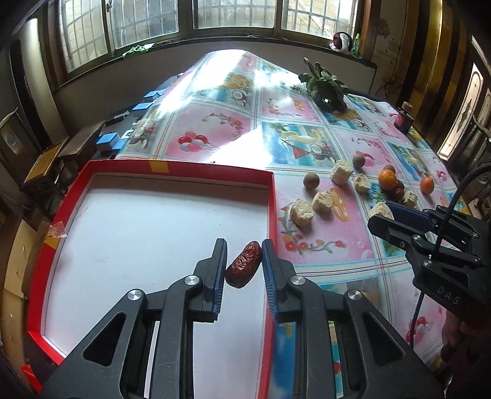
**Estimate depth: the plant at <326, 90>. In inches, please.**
Roughly 14.8 inches from the viewpoint.

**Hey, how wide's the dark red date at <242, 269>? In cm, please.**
I'd put it at 1.4 centimeters.

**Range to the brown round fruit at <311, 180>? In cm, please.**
Roughly 22.5 centimeters from the viewpoint.

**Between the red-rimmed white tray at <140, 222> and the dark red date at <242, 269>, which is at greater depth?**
It's the red-rimmed white tray.

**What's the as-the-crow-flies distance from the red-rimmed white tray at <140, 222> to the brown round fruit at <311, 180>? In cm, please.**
Straight line: 20.9 centimeters.

